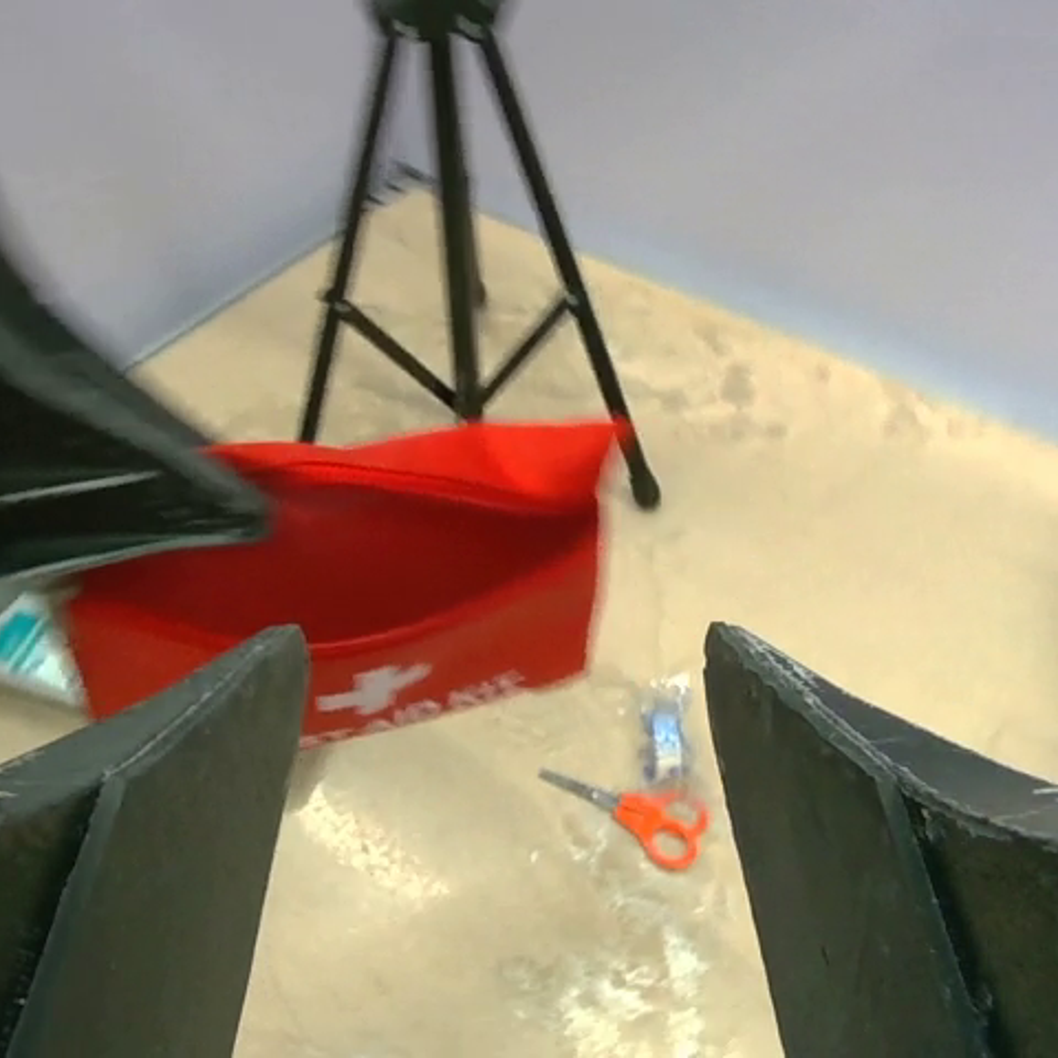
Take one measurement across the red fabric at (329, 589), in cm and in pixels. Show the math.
Real size ≈ 16.0 cm
Opposite edges: (63, 612), (597, 566)
Size in pixels = √((597 − 63)² + (612 − 566)²) = 536 px
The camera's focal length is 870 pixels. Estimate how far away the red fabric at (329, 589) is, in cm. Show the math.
Depth = focal length × real size / size in pixels = 870 × 16.0 / 536 = 26.0 cm
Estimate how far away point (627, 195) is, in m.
0.756
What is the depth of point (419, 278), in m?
0.764
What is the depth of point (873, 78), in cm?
58.0
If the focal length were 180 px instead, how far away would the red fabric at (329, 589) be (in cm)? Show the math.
Depth = focal length × real size / size in pixels = 180 × 16.0 / 536 = 5.4 cm
